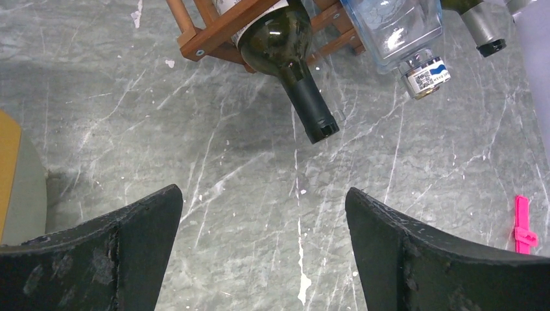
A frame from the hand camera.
What advance is still needed to bring the fingertips level with the green bottle seen at (272, 41), in centimeters? Digits only.
15.8
What advance is still needed to bring the fingertips level with the wine rack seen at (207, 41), in centimeters? Digits only.
13.7
Side offset from my fingertips to the wine rack, in centimeters? Digits only. Positive means right.
-5.0
